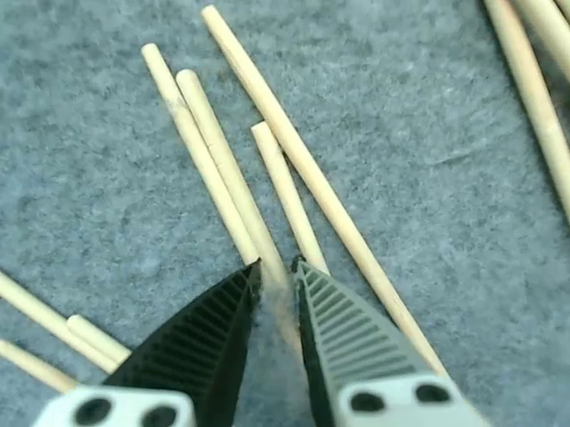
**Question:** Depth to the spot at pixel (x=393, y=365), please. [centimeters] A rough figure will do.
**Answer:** 8 cm

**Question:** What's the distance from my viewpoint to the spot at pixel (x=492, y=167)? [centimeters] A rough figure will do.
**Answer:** 11 cm

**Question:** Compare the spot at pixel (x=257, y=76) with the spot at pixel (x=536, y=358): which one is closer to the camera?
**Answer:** the spot at pixel (x=257, y=76)

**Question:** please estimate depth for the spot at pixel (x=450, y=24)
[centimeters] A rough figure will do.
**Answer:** 10 cm

